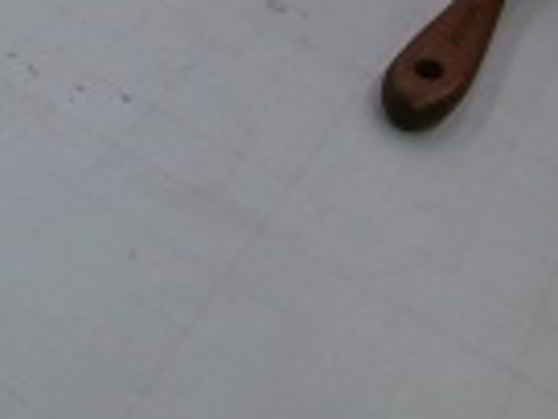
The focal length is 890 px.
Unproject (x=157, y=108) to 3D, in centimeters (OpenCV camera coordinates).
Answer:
(-3.7, -3.1, 27.0)

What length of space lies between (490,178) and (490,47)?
0.179 ft

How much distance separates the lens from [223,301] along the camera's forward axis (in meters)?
0.231

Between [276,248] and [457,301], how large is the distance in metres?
0.048

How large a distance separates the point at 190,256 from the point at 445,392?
7.0 cm

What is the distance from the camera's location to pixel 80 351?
0.693ft

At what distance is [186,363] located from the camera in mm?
217

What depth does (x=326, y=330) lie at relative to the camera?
234mm

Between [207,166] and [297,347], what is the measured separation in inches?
2.37

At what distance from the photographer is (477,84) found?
31.2 cm

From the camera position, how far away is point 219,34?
0.976 feet

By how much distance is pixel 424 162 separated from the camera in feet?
0.926

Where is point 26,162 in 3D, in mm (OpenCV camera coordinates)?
(-71, -13, 244)

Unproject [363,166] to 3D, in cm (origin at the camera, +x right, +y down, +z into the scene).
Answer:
(2.3, -1.3, 27.4)

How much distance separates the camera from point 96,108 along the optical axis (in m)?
0.263

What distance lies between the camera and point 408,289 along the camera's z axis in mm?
249

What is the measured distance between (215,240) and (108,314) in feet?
0.126
